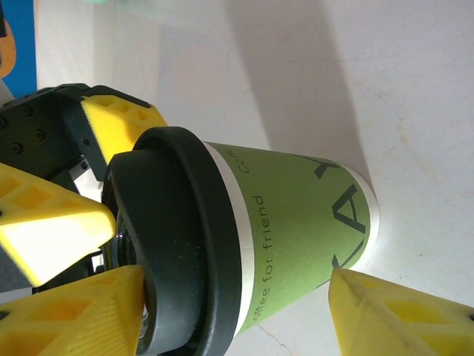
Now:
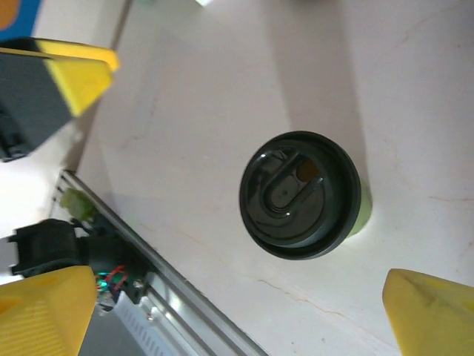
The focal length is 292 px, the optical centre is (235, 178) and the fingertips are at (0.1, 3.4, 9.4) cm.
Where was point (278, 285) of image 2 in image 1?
[274, 334]
